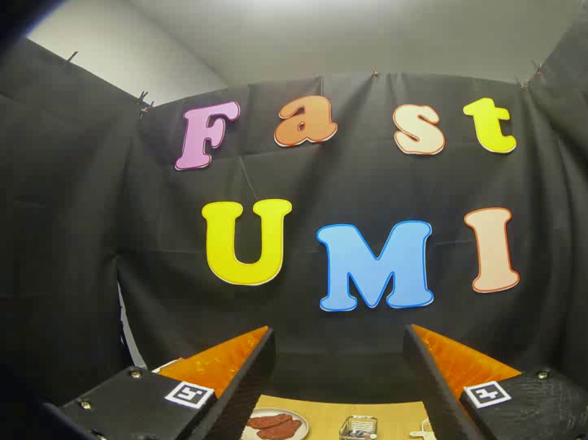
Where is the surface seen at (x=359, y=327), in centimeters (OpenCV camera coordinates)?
(17.6, 35.7, 69.4)

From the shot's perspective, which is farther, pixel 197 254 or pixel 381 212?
pixel 197 254

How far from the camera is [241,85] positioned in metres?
1.02

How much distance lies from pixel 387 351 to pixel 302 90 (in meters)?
1.09

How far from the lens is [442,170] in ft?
2.36

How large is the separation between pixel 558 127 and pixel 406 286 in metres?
0.93

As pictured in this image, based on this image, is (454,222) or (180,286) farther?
(180,286)

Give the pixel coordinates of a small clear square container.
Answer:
(358, 434)

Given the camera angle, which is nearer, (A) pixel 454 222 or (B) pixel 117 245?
(A) pixel 454 222

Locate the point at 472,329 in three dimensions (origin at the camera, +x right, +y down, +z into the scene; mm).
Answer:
(510, 378, 595)

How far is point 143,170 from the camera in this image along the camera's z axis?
1.05m

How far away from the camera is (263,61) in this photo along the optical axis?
2.17 m

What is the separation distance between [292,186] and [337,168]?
0.505 feet

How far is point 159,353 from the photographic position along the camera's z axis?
34.13 inches

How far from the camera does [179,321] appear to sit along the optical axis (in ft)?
2.82

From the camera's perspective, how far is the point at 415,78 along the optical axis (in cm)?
81.5

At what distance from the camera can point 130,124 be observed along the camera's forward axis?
3.712ft

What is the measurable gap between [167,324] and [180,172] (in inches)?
26.38
